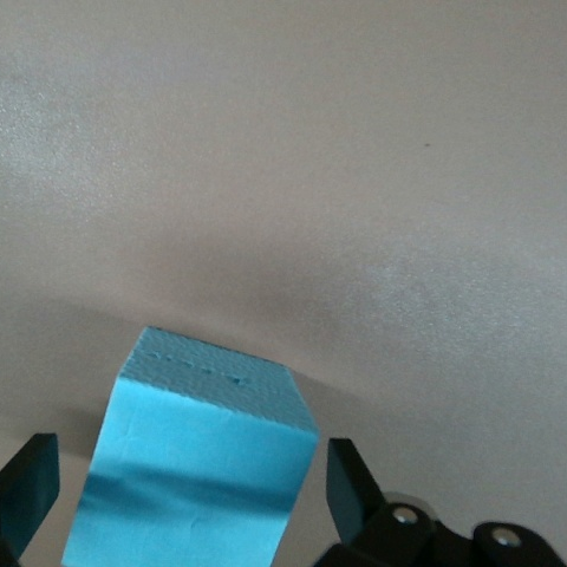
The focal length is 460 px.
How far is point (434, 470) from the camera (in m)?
0.20
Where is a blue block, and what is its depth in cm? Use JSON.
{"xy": [209, 437], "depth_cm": 12.6}
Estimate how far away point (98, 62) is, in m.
0.17
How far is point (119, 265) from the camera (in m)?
0.18
